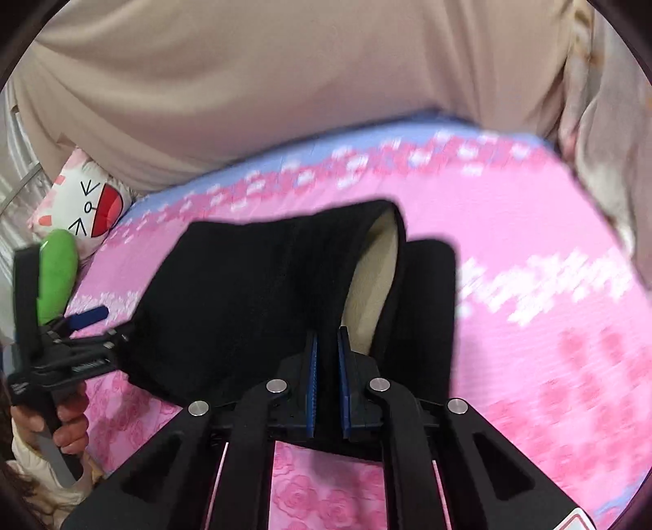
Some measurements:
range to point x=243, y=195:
43.6 cm
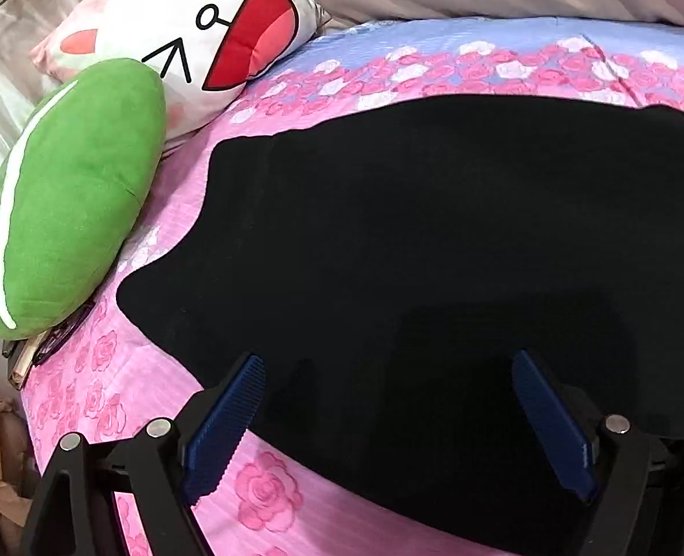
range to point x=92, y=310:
29.9 cm
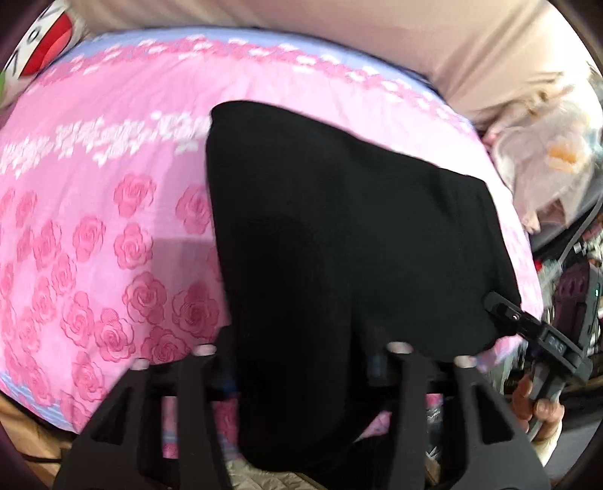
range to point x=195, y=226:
14.7 cm
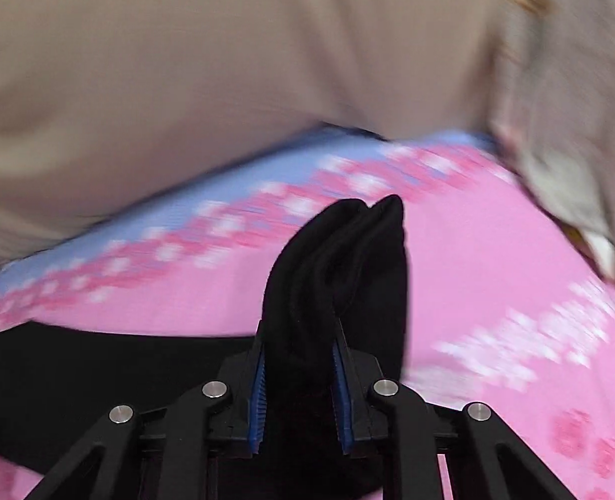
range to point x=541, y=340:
20.0 cm
